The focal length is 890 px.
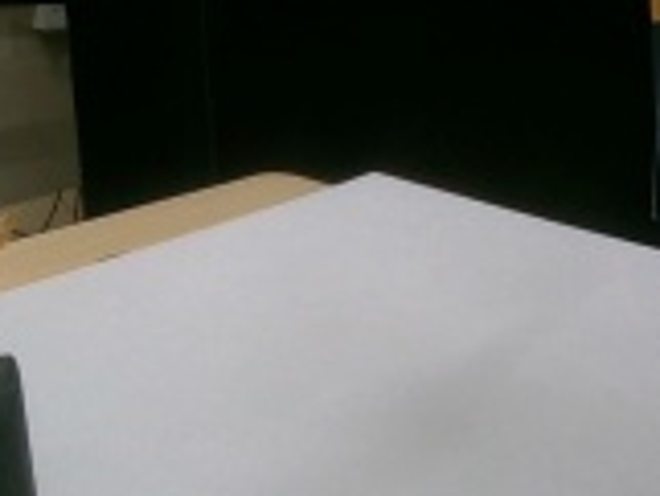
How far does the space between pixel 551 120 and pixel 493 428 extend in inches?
41.54

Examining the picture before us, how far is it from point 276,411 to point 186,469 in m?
0.056

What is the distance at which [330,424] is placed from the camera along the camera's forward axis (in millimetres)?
372

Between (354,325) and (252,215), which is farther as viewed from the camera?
(252,215)

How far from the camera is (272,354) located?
1.410 ft

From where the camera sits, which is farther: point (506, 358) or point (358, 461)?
point (506, 358)

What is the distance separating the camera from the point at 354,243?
22.92 inches

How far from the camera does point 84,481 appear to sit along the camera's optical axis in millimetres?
321

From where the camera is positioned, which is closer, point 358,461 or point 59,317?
point 358,461

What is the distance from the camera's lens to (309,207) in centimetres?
64.8

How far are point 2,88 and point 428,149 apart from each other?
0.895m

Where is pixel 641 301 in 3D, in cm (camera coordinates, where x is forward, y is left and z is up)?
(52.9, -18.9, -3.3)

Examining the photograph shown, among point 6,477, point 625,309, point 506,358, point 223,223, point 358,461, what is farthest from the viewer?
point 223,223

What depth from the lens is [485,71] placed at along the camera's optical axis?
1.417m

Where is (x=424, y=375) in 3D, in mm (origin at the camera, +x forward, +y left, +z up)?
(420, -45, -61)

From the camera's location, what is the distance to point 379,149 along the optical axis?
1.580 meters

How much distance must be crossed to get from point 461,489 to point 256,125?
1.444 m

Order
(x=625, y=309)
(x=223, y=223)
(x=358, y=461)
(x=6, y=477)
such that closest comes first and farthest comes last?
(x=6, y=477) → (x=358, y=461) → (x=625, y=309) → (x=223, y=223)

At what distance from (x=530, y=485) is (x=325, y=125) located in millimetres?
1340

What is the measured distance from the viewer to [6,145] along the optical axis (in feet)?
6.198

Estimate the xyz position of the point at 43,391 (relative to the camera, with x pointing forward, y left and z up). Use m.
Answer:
(0.379, 0.121, -0.061)

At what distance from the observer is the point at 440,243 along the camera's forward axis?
23.45 inches

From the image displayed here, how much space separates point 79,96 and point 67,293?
1069 millimetres
